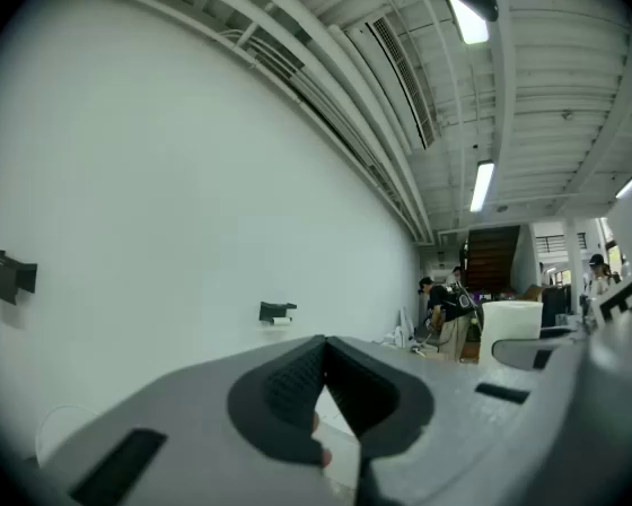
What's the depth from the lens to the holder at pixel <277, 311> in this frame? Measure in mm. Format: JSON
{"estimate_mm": 885}

